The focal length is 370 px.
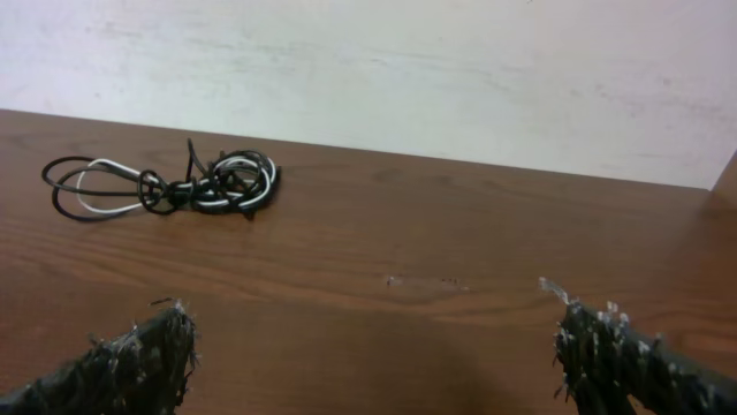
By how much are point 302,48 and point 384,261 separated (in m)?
0.348

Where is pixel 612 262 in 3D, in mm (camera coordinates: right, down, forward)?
(279, 64, 419)

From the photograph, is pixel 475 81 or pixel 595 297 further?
pixel 475 81

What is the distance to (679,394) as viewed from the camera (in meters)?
0.060

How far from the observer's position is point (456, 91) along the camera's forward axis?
564 millimetres

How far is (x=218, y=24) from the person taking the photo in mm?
536

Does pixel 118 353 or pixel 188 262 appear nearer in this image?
pixel 118 353

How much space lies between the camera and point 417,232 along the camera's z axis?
43.3 cm

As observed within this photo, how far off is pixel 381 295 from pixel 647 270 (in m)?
0.309

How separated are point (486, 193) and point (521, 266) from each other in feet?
0.528

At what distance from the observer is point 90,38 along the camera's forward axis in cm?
55.6

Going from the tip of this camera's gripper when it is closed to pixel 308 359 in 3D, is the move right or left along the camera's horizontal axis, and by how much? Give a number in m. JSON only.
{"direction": "left", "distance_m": 0.042}

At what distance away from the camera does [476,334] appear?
311mm

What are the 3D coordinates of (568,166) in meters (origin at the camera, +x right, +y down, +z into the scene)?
(0.336, -0.064, 0.613)

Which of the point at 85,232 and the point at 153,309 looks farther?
the point at 85,232

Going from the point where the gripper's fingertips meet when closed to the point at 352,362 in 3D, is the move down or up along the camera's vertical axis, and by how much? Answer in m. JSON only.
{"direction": "down", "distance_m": 0.082}

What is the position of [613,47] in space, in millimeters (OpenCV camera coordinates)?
(349, -222, 521)

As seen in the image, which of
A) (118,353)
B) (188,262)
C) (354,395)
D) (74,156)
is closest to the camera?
(118,353)

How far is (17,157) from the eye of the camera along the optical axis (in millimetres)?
487

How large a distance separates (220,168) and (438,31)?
350 mm

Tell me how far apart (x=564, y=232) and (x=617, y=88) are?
0.842 feet

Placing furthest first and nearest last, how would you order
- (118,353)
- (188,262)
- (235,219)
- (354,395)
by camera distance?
(235,219), (188,262), (354,395), (118,353)

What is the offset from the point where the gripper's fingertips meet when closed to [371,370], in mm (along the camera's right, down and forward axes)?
(5, 86, 179)

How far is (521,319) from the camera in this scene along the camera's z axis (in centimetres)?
33.1

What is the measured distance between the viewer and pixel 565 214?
19.66 inches

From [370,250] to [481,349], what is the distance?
0.482ft

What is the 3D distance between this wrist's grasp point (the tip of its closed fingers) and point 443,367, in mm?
215
